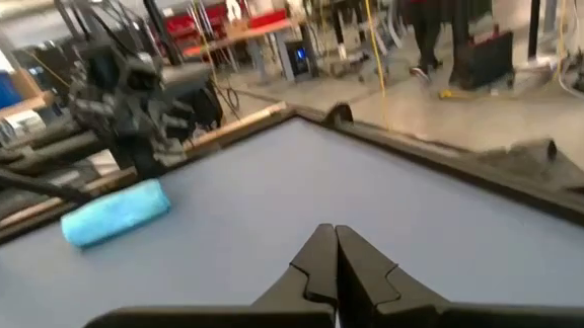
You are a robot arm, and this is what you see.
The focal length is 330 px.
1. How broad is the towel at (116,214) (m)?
~0.069 m.
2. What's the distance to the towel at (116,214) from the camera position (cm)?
~51.0 cm.
